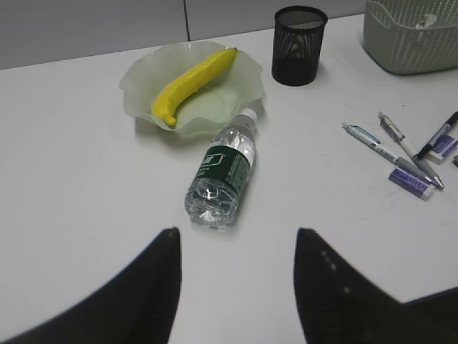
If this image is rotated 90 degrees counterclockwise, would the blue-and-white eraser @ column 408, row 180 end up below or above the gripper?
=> Above
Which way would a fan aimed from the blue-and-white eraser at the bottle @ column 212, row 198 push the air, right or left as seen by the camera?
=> Left
